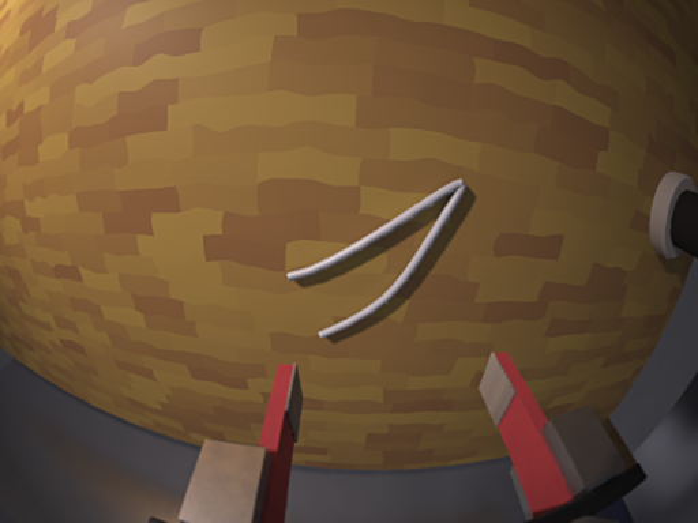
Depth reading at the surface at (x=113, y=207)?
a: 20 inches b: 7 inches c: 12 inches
b: 7 inches

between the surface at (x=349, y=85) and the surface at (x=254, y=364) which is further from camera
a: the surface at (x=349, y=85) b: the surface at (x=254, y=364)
b: the surface at (x=254, y=364)

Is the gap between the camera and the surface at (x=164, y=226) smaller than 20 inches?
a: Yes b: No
a: Yes

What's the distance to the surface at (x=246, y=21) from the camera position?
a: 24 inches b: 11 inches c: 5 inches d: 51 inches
c: 5 inches

